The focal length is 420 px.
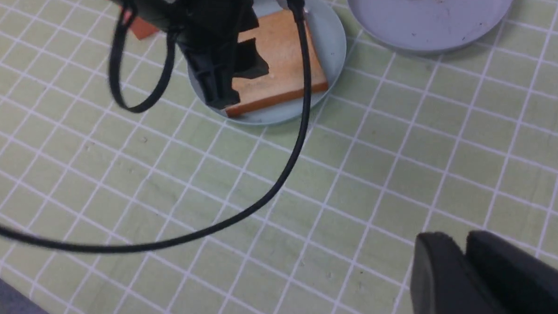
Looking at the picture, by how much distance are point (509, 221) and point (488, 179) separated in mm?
44

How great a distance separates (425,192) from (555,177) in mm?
121

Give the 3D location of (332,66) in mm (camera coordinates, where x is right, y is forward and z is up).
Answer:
(61, 485, 103)

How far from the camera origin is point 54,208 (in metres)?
0.477

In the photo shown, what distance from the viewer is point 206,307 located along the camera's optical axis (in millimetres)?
407

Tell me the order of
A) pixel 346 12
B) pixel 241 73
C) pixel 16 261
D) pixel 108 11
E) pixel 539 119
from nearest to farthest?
pixel 241 73, pixel 539 119, pixel 16 261, pixel 346 12, pixel 108 11

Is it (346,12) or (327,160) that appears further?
(346,12)

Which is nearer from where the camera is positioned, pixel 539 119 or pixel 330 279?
pixel 330 279

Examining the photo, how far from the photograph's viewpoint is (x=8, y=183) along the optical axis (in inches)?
19.71

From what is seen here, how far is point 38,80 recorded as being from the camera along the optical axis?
556mm

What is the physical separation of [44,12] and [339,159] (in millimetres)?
471

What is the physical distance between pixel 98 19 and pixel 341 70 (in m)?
0.345

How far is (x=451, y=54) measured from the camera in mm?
474

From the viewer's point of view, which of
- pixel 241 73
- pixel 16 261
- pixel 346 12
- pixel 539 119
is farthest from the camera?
pixel 346 12

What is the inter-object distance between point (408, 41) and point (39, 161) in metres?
0.451

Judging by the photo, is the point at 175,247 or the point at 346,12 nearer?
the point at 175,247

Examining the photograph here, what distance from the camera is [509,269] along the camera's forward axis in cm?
9.0

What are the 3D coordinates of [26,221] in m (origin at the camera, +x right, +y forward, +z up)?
(-0.280, 0.476, -0.072)

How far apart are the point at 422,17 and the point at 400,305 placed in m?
0.323

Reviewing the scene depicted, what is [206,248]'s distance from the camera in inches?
16.94

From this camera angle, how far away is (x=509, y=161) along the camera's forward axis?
41.5 centimetres

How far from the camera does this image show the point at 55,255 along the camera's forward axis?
45.4 cm

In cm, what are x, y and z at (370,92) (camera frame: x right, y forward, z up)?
(10.2, 47.1, 7.2)
